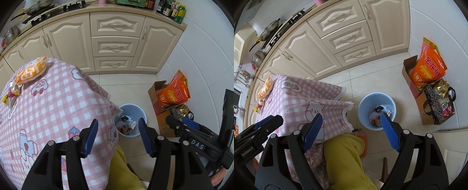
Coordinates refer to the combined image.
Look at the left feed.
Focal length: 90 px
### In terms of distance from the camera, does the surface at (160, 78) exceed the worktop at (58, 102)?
yes

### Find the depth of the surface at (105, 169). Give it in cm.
around 11.9 cm

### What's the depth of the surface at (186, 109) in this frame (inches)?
around 23.2 in

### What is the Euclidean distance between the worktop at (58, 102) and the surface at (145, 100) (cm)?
around 93.3 cm

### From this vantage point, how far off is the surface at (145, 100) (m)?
around 0.984 m

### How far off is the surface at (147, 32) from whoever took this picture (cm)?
around 57.5 cm

